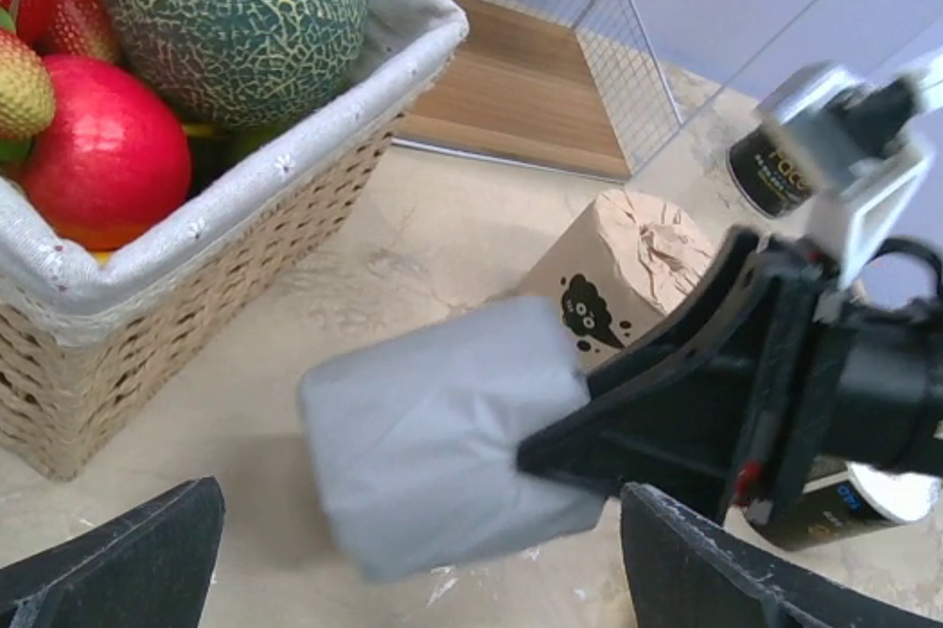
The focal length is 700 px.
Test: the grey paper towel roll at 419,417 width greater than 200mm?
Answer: No.
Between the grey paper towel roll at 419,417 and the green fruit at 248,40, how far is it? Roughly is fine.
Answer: 166mm.
